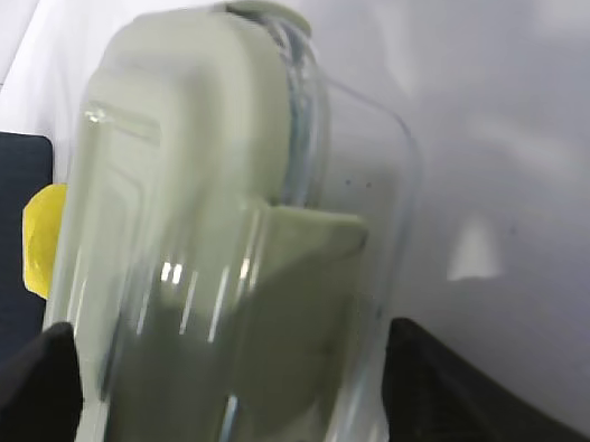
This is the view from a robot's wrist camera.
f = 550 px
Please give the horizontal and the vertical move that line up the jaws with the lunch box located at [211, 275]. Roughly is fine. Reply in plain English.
Just 3 millimeters left and 30 millimeters up.
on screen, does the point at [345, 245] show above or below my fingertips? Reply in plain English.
In the frame, the point at [345, 245] is above the fingertips.
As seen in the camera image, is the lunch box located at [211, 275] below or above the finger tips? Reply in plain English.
The lunch box located at [211, 275] appears above the finger tips in the camera image.
